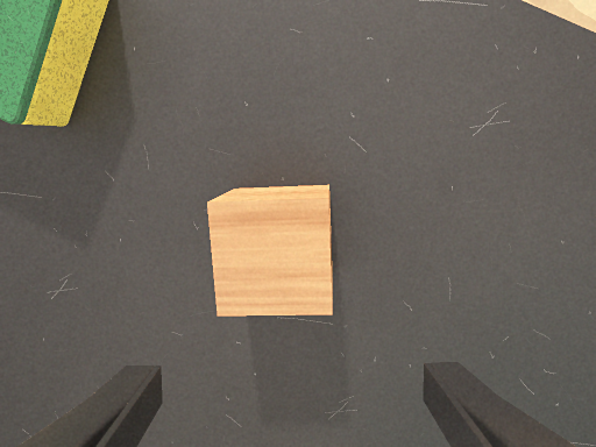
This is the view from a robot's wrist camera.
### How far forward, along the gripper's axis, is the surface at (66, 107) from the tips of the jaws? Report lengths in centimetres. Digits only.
10.8

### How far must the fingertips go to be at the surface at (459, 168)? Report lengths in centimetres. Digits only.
13.8

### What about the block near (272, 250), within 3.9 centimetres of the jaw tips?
no

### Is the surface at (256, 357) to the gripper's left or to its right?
left

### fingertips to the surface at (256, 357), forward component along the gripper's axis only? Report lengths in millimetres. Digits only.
119

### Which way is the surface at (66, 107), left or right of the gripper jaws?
left

